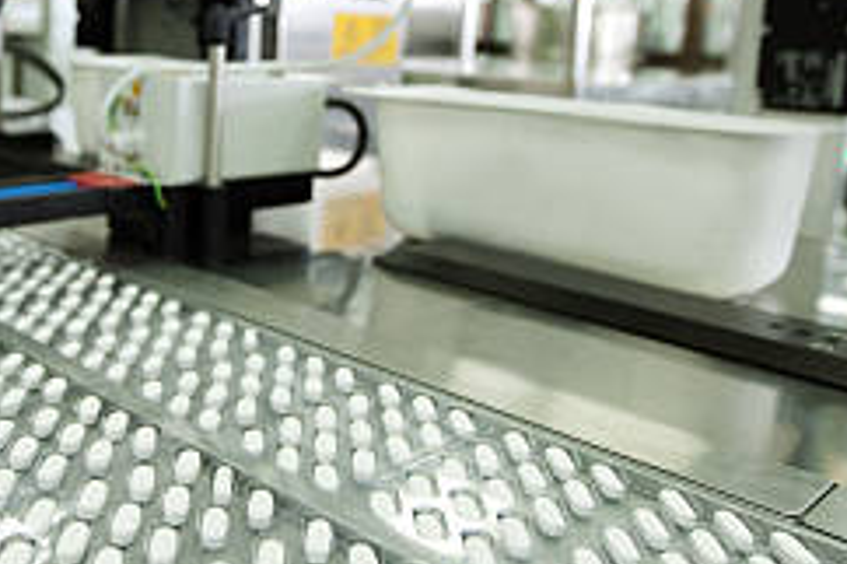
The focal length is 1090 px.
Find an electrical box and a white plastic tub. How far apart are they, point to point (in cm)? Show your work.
Electrical box: pixel (820, 36), depth ≈ 90.3 cm
White plastic tub: pixel (600, 183), depth ≈ 68.3 cm
Gap in the image plane ≈ 27.7 cm
Depth gap = 90.3 - 68.3 = 22.0 cm
Total distance = √(gap in the image plane² + depth gap²) = √(27.7² + 22.0²) = 35.4 cm
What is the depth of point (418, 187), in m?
0.772
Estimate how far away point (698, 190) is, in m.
0.642
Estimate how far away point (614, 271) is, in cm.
70.4
